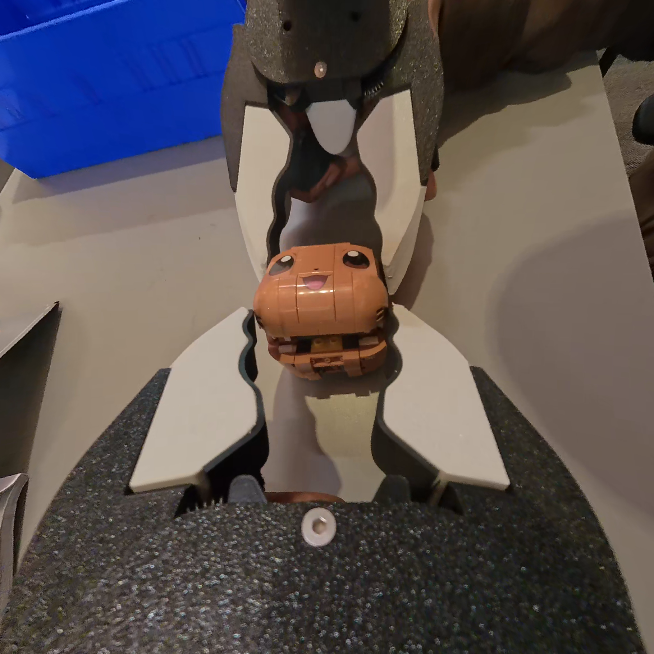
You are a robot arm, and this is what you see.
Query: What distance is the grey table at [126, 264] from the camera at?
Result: Approximately 0.244 m.
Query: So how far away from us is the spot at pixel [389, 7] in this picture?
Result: Approximately 0.121 m.
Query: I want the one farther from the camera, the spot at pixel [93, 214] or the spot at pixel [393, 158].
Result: The spot at pixel [93, 214].
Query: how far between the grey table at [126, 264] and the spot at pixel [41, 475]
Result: Approximately 0.163 m.
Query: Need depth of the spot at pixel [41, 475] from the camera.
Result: Approximately 0.191 m.
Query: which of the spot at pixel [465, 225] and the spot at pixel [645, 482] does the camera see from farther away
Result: The spot at pixel [465, 225].
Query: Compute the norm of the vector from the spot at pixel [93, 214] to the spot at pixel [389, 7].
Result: Approximately 0.291 m.
